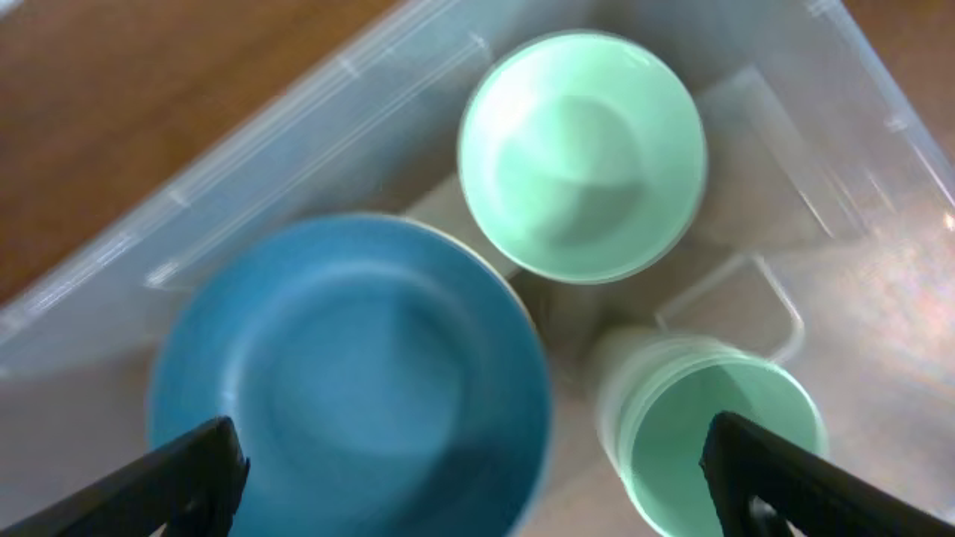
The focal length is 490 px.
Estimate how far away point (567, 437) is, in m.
0.317
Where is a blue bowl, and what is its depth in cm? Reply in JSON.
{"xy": [352, 342], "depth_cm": 29.3}
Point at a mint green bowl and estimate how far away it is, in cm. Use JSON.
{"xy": [582, 143], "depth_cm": 28.2}
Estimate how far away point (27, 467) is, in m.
0.328
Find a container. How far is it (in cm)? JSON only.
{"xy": [803, 275], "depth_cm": 30.7}
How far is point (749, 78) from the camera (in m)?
0.218
